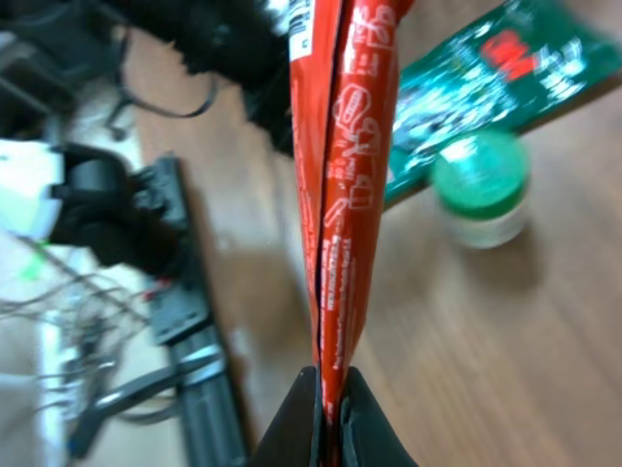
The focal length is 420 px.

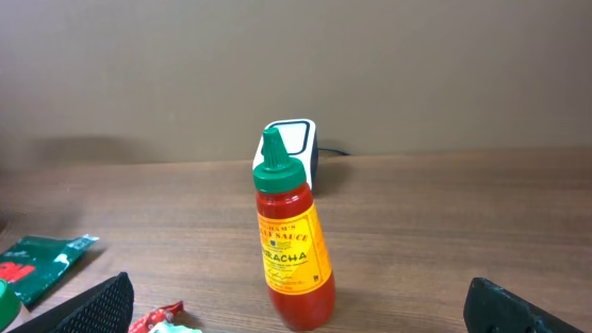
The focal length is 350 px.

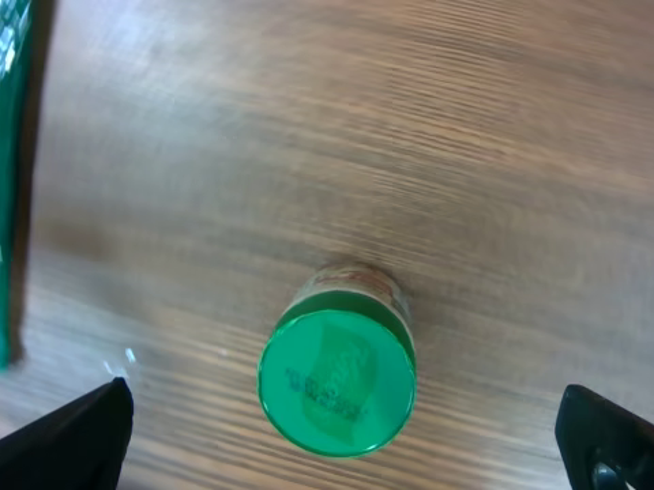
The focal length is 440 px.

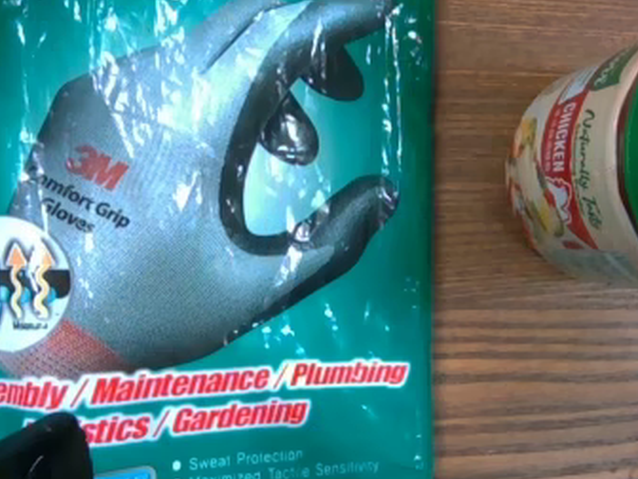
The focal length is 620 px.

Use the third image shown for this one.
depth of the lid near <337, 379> 0.167 m
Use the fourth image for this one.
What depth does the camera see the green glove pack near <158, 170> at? 0.161 m
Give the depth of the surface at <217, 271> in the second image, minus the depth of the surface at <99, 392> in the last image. 0.245 m
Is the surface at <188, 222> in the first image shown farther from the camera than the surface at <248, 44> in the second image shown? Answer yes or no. no
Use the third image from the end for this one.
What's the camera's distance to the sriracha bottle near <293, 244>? 0.269 m
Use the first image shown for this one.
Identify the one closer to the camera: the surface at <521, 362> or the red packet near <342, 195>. the red packet near <342, 195>
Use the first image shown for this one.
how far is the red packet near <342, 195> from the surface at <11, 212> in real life 0.321 m
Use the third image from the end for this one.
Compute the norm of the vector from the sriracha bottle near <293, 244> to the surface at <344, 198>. 0.251 m
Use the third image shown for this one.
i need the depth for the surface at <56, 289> 0.284 m
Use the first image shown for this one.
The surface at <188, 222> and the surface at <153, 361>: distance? 0.153 m
